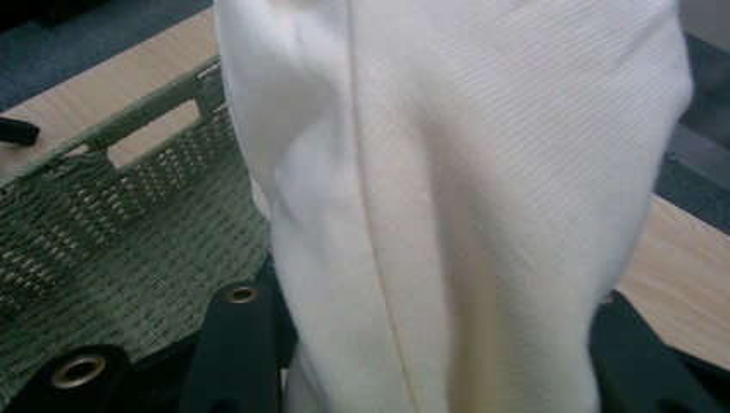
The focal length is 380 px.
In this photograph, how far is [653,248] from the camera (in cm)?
38.5

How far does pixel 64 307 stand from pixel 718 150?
1.755m

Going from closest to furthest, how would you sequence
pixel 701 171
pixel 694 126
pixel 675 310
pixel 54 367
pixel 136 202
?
pixel 54 367
pixel 136 202
pixel 675 310
pixel 701 171
pixel 694 126

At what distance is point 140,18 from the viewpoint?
1303mm

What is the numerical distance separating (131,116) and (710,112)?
5.949 ft

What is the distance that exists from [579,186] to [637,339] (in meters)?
0.030

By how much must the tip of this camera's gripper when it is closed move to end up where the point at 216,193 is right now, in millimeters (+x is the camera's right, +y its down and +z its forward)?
(-152, -19, 249)

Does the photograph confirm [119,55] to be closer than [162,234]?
No

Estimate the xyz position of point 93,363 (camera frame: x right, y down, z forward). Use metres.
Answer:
(-0.045, 0.027, 0.062)

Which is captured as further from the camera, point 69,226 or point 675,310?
point 675,310

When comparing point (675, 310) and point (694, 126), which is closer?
point (675, 310)

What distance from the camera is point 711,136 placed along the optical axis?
129.2 centimetres

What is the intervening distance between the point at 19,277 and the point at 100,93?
0.763 ft

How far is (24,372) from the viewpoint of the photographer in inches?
10.66

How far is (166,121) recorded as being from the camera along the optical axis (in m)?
0.404

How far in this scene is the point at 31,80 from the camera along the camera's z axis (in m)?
1.112

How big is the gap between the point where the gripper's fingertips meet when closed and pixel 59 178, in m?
0.252

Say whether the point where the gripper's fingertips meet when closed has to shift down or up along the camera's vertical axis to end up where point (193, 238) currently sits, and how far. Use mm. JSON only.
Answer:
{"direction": "down", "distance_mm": 23}

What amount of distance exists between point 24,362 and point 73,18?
1.454 metres

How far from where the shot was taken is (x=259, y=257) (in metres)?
0.332

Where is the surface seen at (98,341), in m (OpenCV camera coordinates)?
(-0.204, 0.104, 0.285)

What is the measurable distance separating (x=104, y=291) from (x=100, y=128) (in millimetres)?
139

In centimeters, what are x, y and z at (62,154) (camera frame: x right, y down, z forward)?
(-19.3, -3.3, 23.8)

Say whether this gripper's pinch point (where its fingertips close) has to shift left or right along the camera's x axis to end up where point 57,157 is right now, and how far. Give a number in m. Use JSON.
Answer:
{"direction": "left", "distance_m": 0.205}

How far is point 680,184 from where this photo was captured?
117.4cm

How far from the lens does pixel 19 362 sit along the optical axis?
27.4cm

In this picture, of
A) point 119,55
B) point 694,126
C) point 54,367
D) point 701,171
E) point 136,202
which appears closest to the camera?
point 54,367
